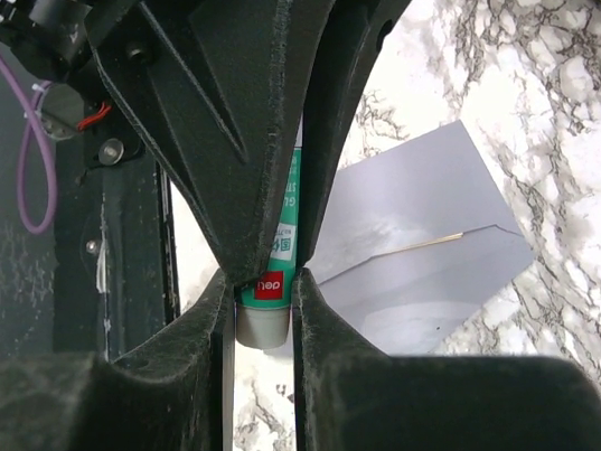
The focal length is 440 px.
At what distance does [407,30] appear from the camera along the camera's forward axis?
404 millimetres

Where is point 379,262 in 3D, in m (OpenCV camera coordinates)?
(0.063, 0.029, 0.354)

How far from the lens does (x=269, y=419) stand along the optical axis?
35.0 cm

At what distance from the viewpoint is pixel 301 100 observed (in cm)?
11.0

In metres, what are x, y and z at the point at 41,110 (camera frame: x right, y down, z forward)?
(-0.306, -0.137, 0.505)

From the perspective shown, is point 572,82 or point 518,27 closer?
point 572,82

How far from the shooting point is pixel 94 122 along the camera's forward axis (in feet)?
1.539

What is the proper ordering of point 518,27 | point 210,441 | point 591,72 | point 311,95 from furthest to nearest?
point 518,27 → point 591,72 → point 311,95 → point 210,441

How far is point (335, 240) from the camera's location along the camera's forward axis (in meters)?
0.369

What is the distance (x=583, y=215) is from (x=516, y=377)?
1.153ft

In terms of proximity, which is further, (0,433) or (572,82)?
(572,82)

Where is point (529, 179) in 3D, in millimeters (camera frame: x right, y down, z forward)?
(178, -36, 343)

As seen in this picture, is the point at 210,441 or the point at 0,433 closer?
the point at 0,433

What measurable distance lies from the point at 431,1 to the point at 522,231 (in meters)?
0.228

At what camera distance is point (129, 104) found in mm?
120

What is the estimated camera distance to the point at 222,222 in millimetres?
123

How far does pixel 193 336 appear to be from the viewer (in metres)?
0.088

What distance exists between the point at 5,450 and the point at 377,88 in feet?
1.324

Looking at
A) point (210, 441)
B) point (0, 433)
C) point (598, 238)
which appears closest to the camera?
point (0, 433)

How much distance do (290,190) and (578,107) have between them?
1.055ft

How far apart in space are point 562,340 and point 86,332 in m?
0.401

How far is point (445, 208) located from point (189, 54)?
0.922 feet

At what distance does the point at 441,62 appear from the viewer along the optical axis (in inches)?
15.26
